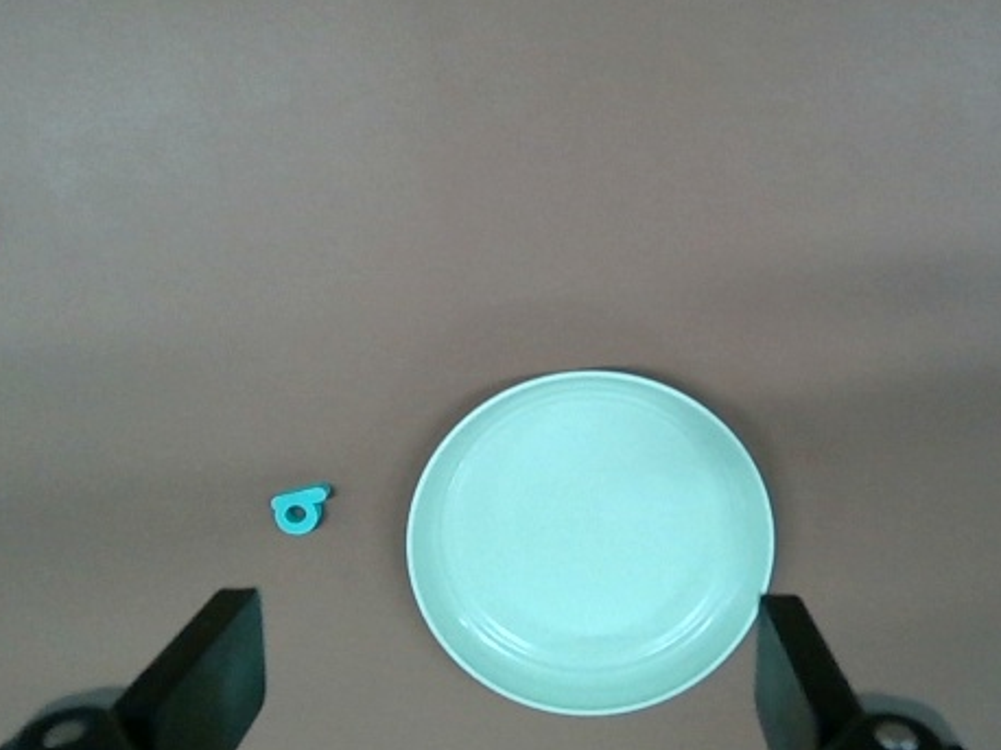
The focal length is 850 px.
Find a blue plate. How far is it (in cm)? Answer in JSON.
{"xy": [591, 521], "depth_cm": 47.6}
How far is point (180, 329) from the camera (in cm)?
46.1
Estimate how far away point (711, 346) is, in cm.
46.4
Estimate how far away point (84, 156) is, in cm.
44.6
